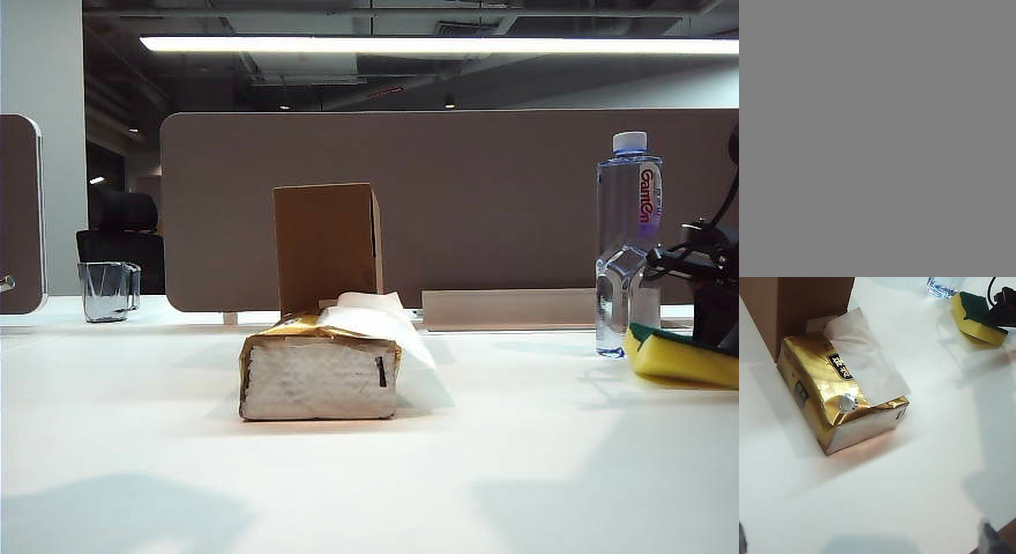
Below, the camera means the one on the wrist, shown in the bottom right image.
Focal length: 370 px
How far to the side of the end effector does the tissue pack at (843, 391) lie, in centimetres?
5 cm to the left
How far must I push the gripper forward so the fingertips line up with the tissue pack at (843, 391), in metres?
0.28 m
